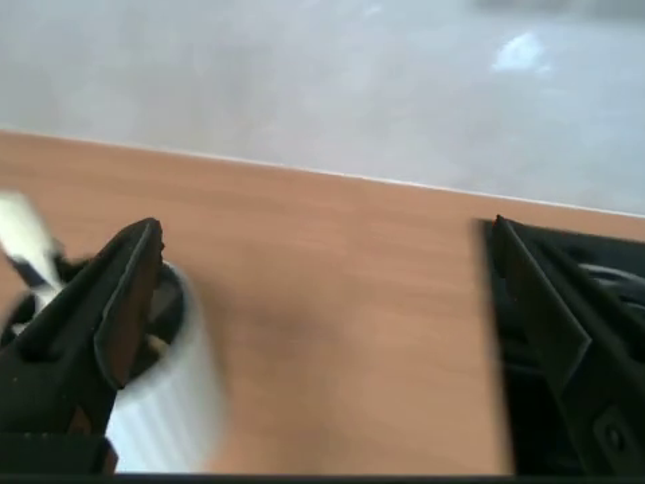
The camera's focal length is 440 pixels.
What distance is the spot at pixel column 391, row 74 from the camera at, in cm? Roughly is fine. Somewhere near 68 centimetres.
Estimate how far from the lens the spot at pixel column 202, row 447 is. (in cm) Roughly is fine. That's 44 centimetres.
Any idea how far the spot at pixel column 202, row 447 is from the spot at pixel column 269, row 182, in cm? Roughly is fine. It's about 48 centimetres.
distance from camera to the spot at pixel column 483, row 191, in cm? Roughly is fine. It's about 80 centimetres away.
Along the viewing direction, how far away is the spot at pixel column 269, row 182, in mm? The camera is 797 millimetres from the spot at pixel column 269, row 182.
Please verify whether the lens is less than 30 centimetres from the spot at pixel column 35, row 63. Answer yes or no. No.
